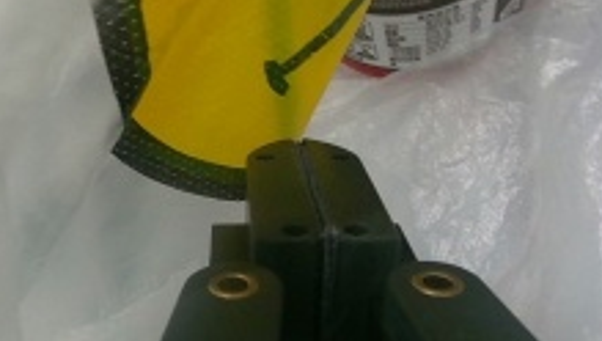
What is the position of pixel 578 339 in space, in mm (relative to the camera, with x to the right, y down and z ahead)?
(66, 41, 144)

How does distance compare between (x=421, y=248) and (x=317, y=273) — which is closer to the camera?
(x=317, y=273)

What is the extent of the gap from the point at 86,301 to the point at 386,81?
0.114 meters

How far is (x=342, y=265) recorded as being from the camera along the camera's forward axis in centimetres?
8.4

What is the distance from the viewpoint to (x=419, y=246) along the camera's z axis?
0.160 metres

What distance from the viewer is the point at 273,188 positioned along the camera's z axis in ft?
0.327

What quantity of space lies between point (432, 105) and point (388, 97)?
0.013 metres

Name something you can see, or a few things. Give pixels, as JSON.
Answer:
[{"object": "glossy yellow packet", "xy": [240, 31]}]

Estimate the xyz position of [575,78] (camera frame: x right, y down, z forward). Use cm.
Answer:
(7.3, -2.4, 16.6)

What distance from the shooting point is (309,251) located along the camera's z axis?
0.275 ft

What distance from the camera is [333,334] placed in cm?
8.6

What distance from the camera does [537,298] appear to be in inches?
5.89

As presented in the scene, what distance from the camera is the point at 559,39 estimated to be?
0.561 feet

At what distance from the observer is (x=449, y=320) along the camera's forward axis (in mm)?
70

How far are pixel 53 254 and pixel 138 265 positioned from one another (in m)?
0.034

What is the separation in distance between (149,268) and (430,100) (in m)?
0.097
